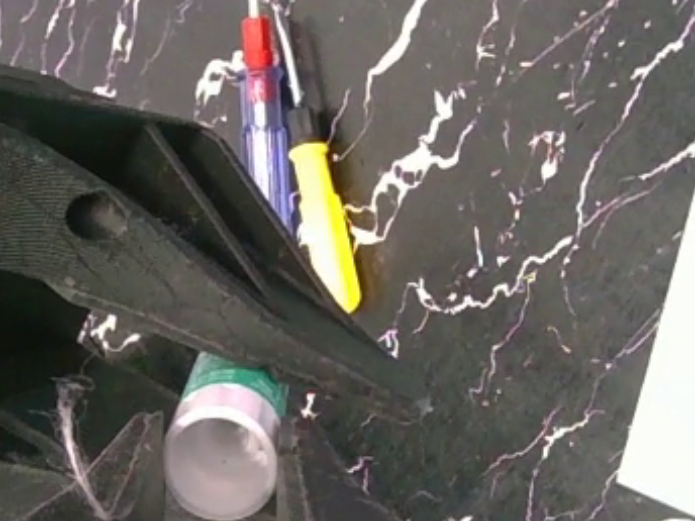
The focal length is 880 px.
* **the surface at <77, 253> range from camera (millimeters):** 136
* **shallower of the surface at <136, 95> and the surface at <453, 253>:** surface at <453, 253>
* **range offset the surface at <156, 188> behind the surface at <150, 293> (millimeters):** 30
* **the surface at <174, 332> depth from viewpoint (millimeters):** 150
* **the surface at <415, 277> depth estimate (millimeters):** 404
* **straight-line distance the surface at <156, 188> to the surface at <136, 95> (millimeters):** 374
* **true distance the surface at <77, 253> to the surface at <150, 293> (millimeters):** 15
